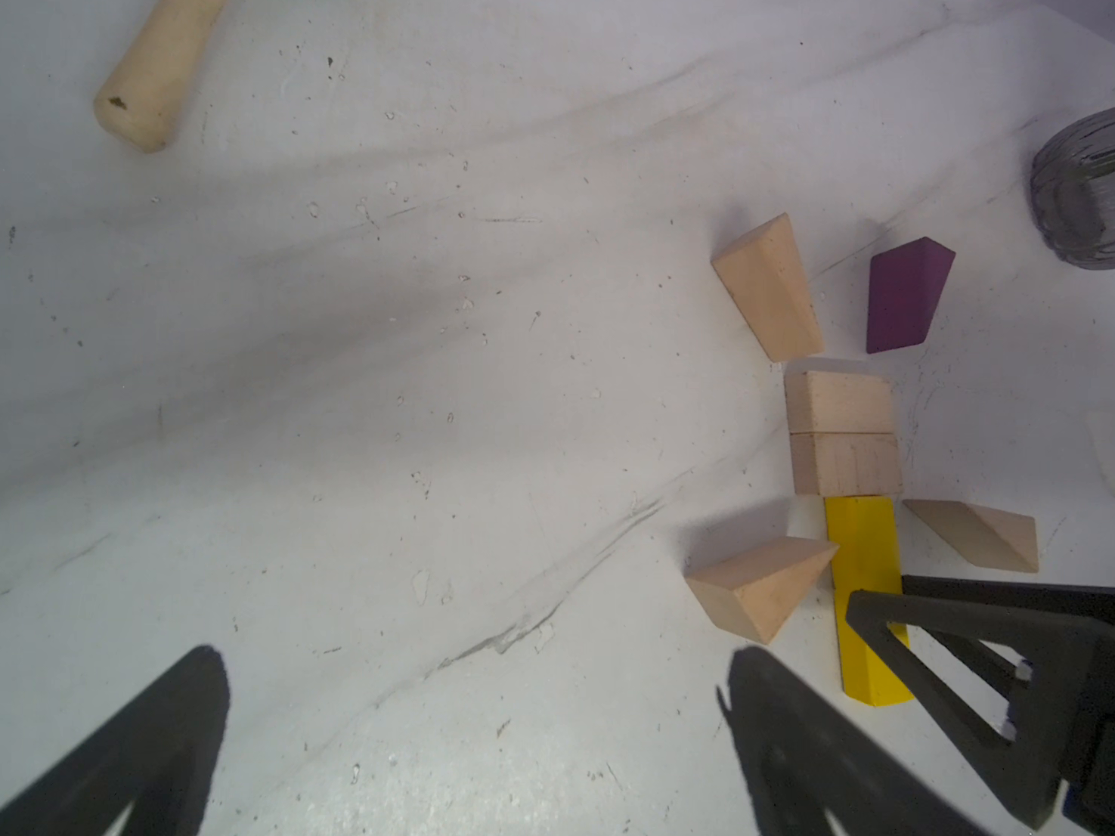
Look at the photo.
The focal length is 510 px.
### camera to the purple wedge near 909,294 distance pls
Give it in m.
About 0.277 m

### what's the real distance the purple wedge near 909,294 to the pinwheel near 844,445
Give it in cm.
About 9.3 cm

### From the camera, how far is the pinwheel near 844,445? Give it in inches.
About 10.1 in

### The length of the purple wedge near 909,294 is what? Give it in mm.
About 57 mm

